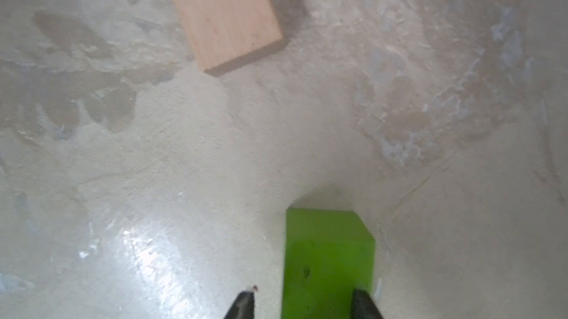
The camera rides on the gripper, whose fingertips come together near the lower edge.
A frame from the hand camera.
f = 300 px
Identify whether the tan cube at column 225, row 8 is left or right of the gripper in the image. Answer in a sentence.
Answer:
To grasp the tan cube at column 225, row 8, the jaws have to slide left.
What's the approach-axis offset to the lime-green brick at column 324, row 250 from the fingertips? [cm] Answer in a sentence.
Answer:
The fingertips would draw level with the lime-green brick at column 324, row 250 after a forward move of 0.8 cm.
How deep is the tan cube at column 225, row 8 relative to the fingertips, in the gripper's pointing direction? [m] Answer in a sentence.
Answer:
The tan cube at column 225, row 8 lies ahead of the gripper tips, along the gripper axis, by 0.042 m.
